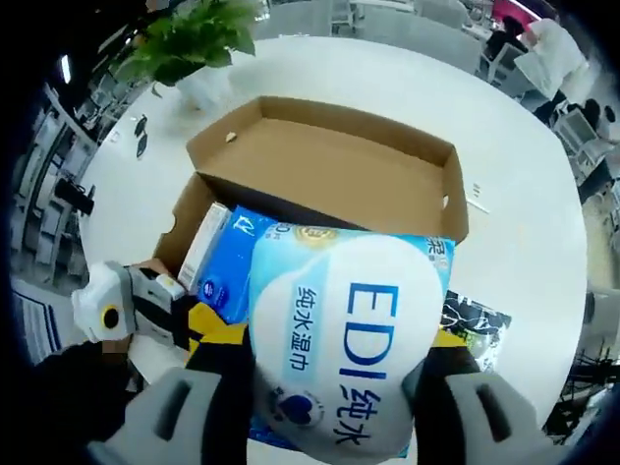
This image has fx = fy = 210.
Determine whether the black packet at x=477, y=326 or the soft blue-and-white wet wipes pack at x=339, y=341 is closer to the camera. Looks like the soft blue-and-white wet wipes pack.
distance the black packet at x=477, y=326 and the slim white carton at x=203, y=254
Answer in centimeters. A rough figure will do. Straight line: 37 cm.
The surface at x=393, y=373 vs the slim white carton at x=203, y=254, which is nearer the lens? the surface at x=393, y=373
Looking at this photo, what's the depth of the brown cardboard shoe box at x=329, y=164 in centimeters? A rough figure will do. Estimated at 23 cm.
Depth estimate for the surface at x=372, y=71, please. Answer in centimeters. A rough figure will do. Approximately 41 cm.
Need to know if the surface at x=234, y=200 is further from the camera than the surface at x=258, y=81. No.
